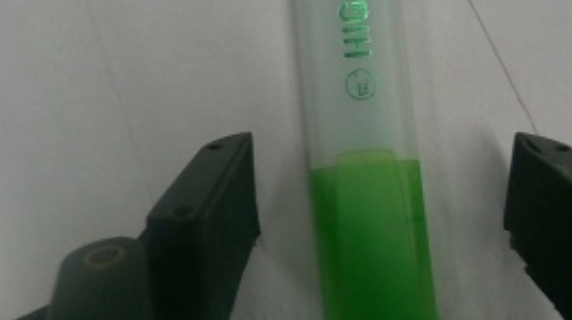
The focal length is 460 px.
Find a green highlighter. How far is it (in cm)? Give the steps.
Pixel: (361, 144)
Edges: (307, 124), (411, 112)
Apparent span = sqrt((411 - 307)**2 + (124 - 112)**2) = 105 px
Actual span ~ 2.4 cm
Depth = focal length * actual span / apparent span = 460 * 2.4 / 105 = 10.5 cm
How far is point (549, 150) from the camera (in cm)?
8.2
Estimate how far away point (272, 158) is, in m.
0.112
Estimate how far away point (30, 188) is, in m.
0.113
